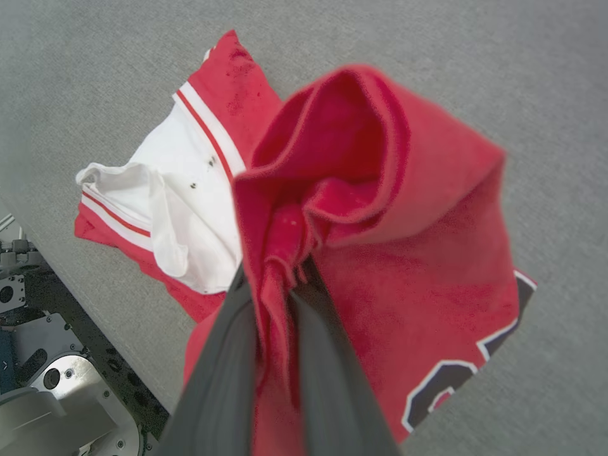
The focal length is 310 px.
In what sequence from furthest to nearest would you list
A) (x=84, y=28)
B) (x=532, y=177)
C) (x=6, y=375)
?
(x=6, y=375), (x=84, y=28), (x=532, y=177)

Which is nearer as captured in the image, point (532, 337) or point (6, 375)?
point (532, 337)

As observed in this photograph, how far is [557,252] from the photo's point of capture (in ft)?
0.656

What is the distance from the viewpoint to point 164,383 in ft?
0.686

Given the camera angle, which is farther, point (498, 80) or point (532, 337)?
point (498, 80)

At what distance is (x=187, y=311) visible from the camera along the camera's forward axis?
202 millimetres

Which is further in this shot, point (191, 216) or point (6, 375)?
point (6, 375)

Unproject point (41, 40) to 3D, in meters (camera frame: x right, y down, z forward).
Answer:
(-0.260, -0.188, 0.273)

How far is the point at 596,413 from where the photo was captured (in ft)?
0.588

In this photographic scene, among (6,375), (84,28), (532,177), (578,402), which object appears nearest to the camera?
(578,402)

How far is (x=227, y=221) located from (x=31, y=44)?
0.294m

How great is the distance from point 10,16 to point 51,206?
242 mm

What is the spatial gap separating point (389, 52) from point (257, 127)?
12.3cm

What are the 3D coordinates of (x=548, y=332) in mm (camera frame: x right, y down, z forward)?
(141, 61, 189)

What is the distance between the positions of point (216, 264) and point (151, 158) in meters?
0.096

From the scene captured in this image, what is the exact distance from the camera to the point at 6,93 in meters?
0.266

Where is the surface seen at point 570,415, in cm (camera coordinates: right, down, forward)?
(14.9, 10.4, 18.0)

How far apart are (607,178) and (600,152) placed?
20mm

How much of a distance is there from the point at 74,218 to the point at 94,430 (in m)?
0.278

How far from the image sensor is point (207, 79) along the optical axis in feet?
0.704

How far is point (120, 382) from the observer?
1.352ft

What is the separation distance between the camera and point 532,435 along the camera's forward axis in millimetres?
179

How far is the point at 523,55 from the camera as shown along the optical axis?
0.243 m
